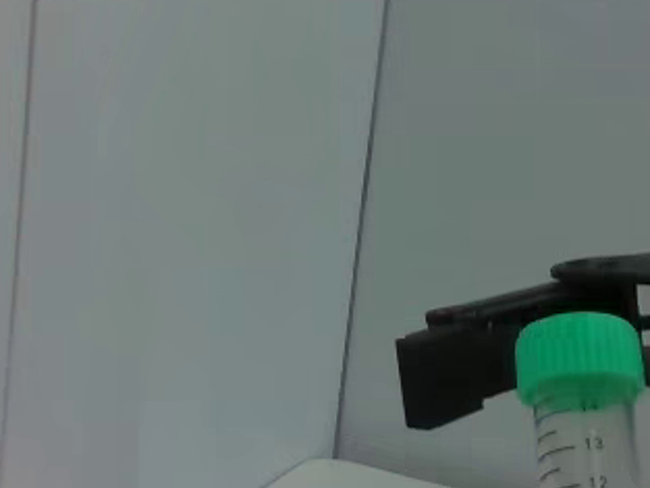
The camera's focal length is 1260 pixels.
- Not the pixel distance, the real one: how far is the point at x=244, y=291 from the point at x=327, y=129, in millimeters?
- 136 mm
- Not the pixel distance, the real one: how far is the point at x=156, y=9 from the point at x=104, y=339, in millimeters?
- 158 mm
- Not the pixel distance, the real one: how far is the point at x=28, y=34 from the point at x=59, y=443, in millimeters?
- 189 mm
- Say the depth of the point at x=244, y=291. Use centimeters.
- 73.4 cm
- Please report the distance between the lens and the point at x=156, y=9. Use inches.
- 23.5 in
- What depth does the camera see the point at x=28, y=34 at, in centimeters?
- 50.9 cm
